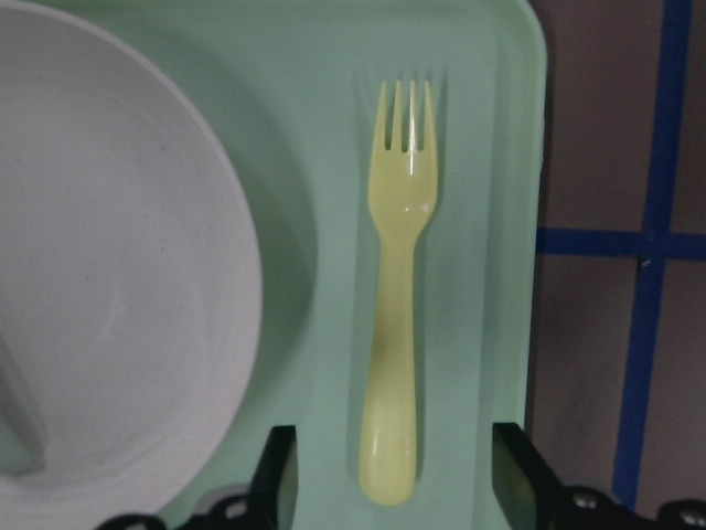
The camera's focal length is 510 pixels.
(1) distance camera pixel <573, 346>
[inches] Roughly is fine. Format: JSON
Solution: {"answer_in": 8}
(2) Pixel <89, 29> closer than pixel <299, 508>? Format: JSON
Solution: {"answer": true}
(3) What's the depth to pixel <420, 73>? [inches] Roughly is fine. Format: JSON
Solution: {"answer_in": 7}
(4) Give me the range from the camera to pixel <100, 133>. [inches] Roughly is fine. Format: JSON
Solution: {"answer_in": 8}
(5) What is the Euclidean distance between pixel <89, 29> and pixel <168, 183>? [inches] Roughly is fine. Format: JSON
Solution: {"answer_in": 2}
